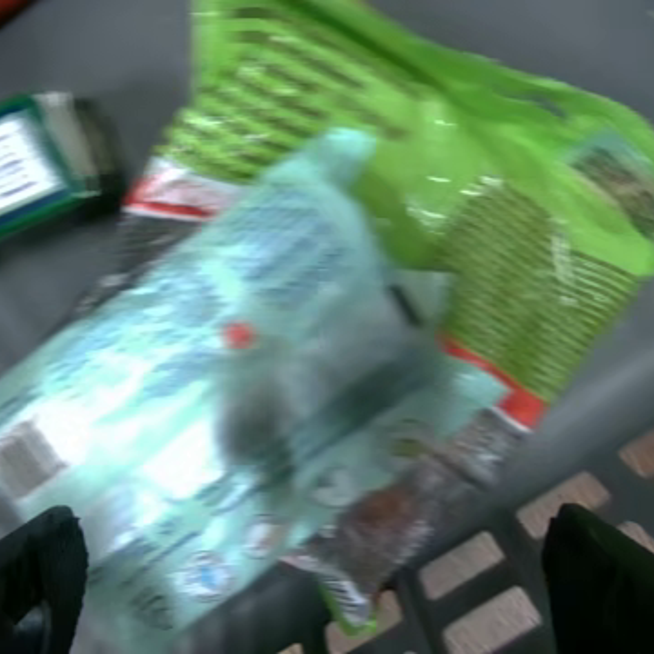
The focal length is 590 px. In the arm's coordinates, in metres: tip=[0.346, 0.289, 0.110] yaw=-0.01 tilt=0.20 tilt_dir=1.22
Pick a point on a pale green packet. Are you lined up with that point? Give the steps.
Pale green packet: pixel (247, 391)
Where the gripper would land: (303, 438)
Offset right in the picture ≈ -0.011 m
Offset up in the picture ≈ 0.011 m
Picture right, in the arm's axes = (cos(yaw), sin(yaw)) = (cos(-0.01), sin(-0.01)) = (1.000, -0.010)
Picture up, in the arm's axes = (-sin(yaw), cos(yaw)) = (0.010, 1.000)
Move = offset right · picture right + offset up · picture up = -0.011 · (1.000, -0.010) + 0.011 · (0.010, 1.000) = (-0.011, 0.011) m
New position = tip + move = (0.346, 0.289) + (-0.011, 0.011) = (0.335, 0.300) m
Length of the move = √((-0.011)² + 0.011²) = 0.016 m
Lined up (within 0.02 m)? 0.016 < 0.02, so yes
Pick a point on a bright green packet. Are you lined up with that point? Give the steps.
Bright green packet: pixel (525, 189)
Where the gripper would land: (303, 438)
Offset right in the picture ≈ 0.053 m
Offset up in the picture ≈ 0.053 m
Picture right, in the arm's axes = (cos(yaw), sin(yaw)) = (cos(-0.01), sin(-0.01)) = (1.000, -0.010)
Picture up, in the arm's axes = (-sin(yaw), cos(yaw)) = (0.010, 1.000)
Move = offset right · picture right + offset up · picture up = 0.053 · (1.000, -0.010) + 0.053 · (0.010, 1.000) = (0.054, 0.052) m
New position = tip + move = (0.346, 0.289) + (0.054, 0.052) = (0.400, 0.341) m
Length of the move = √(0.054² + 0.052²) = 0.075 m
Lined up (within 0.02 m)? 0.075 ≥ 0.02, so no
